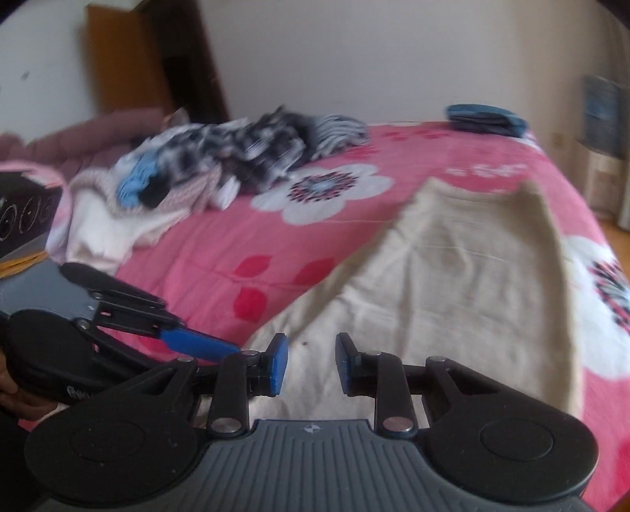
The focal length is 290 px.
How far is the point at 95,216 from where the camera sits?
447mm

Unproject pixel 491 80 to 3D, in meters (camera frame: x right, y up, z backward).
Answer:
(0.955, 1.015, -1.105)

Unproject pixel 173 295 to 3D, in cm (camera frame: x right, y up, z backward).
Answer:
(-20.0, -3.6, -39.2)

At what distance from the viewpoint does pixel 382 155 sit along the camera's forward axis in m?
0.62

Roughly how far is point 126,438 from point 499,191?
481 mm

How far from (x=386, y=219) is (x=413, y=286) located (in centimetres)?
16.7

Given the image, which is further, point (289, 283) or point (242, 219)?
point (242, 219)

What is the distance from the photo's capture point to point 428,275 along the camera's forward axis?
257 mm

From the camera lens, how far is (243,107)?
174.1 centimetres

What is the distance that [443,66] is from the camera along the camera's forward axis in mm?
1173

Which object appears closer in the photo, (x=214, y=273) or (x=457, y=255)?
(x=457, y=255)

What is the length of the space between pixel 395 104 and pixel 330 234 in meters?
1.42

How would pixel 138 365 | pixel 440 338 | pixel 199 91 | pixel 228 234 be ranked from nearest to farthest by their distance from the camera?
pixel 138 365 < pixel 440 338 < pixel 228 234 < pixel 199 91

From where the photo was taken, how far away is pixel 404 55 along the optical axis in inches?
47.51

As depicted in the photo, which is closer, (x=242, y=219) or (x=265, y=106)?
(x=242, y=219)

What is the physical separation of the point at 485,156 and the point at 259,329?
1.734 ft

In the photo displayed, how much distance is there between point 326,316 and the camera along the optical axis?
25.1cm

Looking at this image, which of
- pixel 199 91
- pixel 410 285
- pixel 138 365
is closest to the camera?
pixel 138 365

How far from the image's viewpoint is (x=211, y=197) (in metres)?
0.55

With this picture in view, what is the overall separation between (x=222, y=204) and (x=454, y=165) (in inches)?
18.08

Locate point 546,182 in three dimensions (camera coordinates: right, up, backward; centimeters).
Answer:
(39.8, 14.9, -36.6)

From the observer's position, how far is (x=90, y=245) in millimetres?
422

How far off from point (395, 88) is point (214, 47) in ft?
3.98
